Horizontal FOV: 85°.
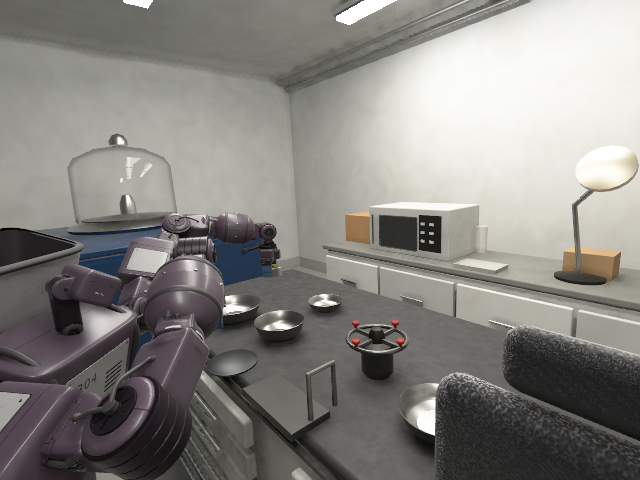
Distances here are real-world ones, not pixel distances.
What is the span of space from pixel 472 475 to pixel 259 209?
5288 millimetres

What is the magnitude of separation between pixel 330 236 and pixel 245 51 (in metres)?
2.791

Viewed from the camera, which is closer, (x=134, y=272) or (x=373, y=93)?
(x=134, y=272)

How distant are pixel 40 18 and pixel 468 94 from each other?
4148mm

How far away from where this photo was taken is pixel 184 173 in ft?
15.705

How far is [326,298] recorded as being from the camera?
1.885 m

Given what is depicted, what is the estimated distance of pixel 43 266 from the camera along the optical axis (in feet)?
2.546

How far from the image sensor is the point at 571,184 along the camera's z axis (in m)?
2.935

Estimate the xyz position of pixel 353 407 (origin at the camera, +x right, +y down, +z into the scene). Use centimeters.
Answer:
(10.0, 50.2, 103.7)

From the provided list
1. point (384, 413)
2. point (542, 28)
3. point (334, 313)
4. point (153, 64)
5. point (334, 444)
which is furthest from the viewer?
point (153, 64)

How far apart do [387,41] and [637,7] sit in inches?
90.79

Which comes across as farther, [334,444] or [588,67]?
[588,67]

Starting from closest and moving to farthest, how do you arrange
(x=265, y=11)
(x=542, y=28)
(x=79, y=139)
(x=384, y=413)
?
(x=384, y=413) < (x=542, y=28) < (x=265, y=11) < (x=79, y=139)

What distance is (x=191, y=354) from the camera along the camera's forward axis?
0.487 meters

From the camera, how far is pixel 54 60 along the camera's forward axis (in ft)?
12.401

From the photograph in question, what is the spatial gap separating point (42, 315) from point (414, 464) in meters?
0.944

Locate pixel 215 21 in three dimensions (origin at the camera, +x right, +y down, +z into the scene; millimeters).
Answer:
(-1046, -2188, 3464)

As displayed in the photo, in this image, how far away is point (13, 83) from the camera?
3.591 m

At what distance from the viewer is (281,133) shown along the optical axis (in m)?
5.708

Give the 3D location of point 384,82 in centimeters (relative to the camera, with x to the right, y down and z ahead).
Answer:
(78.9, -192.6, 423.3)

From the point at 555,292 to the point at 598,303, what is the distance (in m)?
0.198

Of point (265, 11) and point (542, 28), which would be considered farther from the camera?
point (265, 11)

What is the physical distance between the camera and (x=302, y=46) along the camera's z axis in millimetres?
4246
